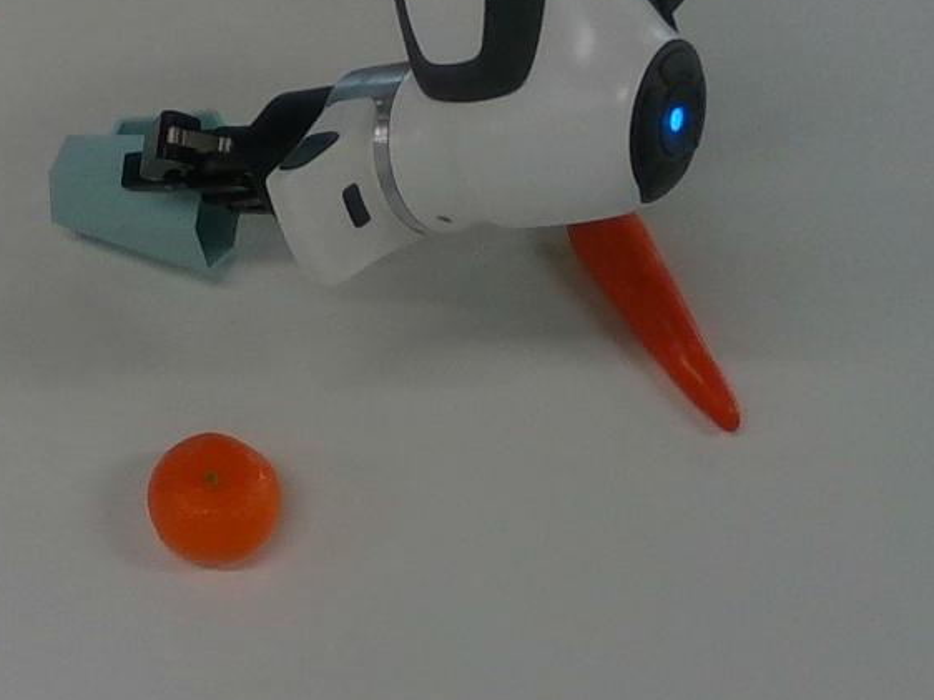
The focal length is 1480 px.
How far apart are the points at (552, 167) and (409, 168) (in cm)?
7.9
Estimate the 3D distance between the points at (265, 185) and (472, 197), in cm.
13.4
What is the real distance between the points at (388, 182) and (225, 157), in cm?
11.5
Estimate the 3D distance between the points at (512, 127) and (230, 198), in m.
0.24
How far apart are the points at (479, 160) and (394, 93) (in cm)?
6.4
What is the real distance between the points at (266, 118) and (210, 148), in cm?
3.7
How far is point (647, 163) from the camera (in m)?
0.65
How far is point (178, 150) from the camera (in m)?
0.80
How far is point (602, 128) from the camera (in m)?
0.64
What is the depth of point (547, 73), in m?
0.65
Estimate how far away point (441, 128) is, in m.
0.70
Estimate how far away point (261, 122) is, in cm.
79.0
